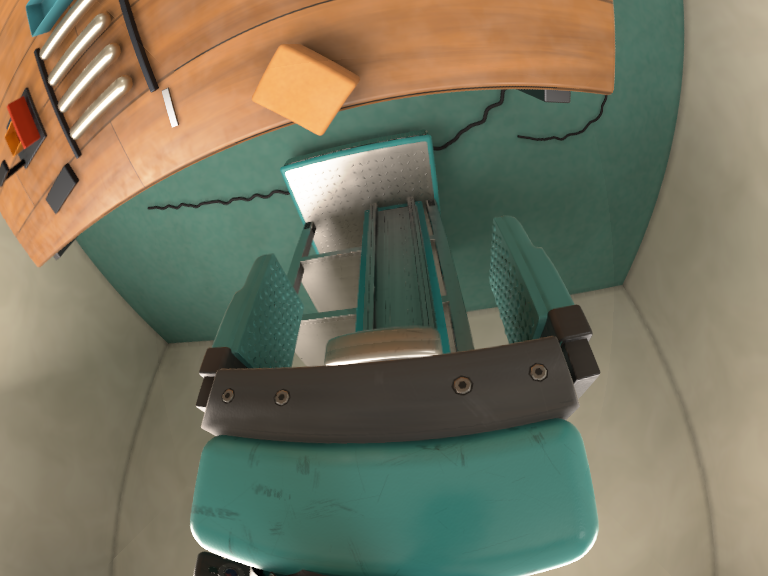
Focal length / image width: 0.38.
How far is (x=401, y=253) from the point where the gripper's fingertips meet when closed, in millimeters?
756

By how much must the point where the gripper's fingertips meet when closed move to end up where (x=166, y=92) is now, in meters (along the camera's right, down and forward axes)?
(-0.296, -0.255, 0.124)

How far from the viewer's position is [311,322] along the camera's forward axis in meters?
0.779

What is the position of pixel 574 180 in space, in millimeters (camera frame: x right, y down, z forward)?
(892, -504, 1106)

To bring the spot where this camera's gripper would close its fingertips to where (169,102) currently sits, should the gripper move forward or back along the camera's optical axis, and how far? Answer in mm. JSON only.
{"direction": "forward", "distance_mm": 136}

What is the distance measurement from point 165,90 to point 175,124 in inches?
2.15

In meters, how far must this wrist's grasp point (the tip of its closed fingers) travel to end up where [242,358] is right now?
0.072

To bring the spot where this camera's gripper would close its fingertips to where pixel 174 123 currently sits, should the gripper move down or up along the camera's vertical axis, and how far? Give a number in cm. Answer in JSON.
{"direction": "up", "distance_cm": 22.1}

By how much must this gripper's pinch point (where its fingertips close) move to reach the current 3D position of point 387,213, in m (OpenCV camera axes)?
(0.012, -0.263, 0.918)

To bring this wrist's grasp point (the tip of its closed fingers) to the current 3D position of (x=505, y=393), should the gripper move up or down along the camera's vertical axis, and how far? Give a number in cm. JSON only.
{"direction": "down", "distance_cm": 3.2}

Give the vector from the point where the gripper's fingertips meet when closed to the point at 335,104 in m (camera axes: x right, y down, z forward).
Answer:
(-0.049, -0.172, 0.117)

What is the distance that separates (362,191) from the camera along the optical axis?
104.6 cm

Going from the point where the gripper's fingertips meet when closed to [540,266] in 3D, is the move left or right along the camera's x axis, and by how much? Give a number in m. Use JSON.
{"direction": "right", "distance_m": 0.050}

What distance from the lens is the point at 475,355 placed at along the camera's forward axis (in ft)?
0.211

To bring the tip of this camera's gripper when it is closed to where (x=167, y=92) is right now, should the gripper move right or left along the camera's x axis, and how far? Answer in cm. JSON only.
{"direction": "left", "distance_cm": 29.4}

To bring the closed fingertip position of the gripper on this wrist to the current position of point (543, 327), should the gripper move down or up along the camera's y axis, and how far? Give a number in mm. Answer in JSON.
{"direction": "down", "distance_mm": 22}

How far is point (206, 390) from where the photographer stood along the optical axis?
79 millimetres

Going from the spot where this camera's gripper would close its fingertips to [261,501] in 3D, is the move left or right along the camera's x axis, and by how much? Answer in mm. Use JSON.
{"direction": "left", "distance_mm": 27}
